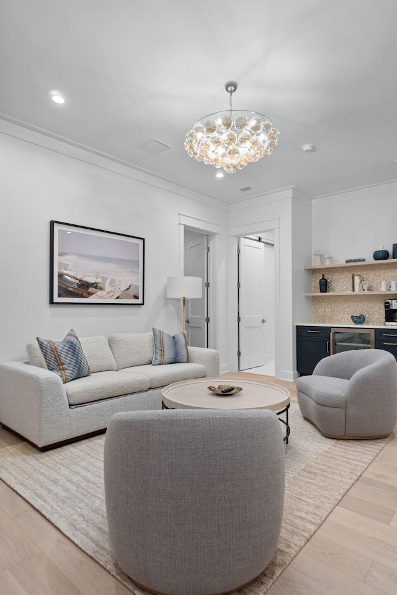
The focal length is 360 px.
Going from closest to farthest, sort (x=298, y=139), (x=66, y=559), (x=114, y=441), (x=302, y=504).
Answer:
(x=114, y=441)
(x=66, y=559)
(x=302, y=504)
(x=298, y=139)

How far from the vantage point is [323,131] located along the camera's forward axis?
364cm

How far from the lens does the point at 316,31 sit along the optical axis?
2344 mm

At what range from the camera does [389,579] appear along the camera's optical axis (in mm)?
1450

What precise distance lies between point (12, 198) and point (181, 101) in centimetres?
184

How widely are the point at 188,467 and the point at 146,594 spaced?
0.60 metres

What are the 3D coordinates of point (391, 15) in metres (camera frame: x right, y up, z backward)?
(1.19, 1.74, -2.21)

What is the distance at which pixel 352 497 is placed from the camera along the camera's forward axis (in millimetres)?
2086

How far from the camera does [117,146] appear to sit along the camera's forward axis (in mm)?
4012

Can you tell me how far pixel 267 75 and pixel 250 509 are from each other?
2.91 meters

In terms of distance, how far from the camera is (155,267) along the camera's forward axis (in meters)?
4.87

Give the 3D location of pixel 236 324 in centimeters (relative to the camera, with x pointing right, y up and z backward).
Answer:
(65, -46, -612)

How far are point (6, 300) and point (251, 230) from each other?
3.78 metres

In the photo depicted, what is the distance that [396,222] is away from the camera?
5.08 m

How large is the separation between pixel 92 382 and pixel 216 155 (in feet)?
7.26

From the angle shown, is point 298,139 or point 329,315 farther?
point 329,315

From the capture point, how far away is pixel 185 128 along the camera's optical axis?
3.60 metres

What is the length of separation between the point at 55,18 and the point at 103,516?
2946 mm

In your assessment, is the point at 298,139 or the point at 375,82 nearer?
the point at 375,82

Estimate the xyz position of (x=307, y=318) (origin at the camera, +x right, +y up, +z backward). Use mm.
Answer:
(1743, -333, -5750)

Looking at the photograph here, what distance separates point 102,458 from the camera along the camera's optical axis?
8.44 feet

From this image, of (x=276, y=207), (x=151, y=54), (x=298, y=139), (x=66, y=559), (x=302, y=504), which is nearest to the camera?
(x=66, y=559)

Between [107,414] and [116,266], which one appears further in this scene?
[116,266]
